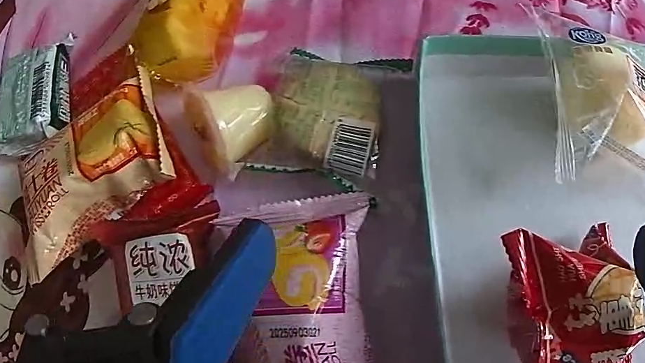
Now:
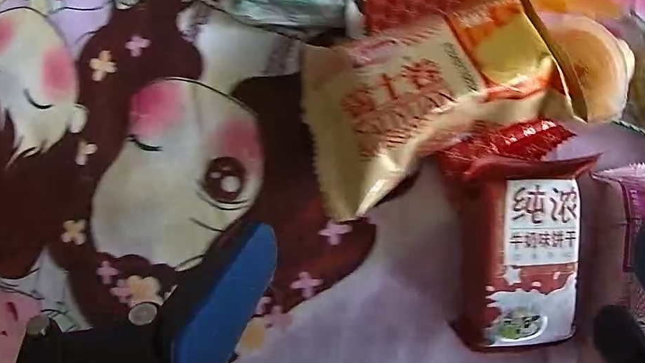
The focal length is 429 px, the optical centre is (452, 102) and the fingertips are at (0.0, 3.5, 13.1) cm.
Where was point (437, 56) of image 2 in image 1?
[59, 154]
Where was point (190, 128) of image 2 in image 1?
out of view
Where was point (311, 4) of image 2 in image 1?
[26, 136]
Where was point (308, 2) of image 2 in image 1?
[24, 135]
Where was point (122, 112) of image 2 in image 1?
out of view
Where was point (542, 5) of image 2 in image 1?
[176, 80]
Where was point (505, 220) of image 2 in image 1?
[128, 275]
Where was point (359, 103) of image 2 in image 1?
[26, 199]
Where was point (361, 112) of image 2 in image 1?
[27, 205]
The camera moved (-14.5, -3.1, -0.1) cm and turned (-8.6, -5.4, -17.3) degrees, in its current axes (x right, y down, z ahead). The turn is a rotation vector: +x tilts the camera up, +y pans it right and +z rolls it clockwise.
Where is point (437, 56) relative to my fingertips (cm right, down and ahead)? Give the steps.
In image 1: (59, 154)
Lens distortion: too large to triangulate
Depth: about 13.6 cm
Right of the camera = (x - centre x) * depth / focal length = (437 - 452) * 13.6 / 429 = -0.5 cm
Down from the camera = (y - centre y) * depth / focal length = (56 - 102) * 13.6 / 429 = -1.5 cm
Offset = (right, down, depth) - fingertips = (-0.5, -1.5, 13.6) - (0.0, 3.5, 13.1) = (-0.5, -5.0, 0.5) cm
Is that point where the fingertips would close? no
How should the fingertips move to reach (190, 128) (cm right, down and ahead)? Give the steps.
In image 1: out of view, so can't triangulate
Depth: about 15.0 cm
Right of the camera: about -10.6 cm
Down from the camera: about 1.1 cm
Offset = (right, down, depth) - fingertips = (-10.6, 1.1, 15.0) - (0.0, 3.5, 13.1) = (-10.6, -2.4, 1.9) cm
Is that point where the fingertips would close? no
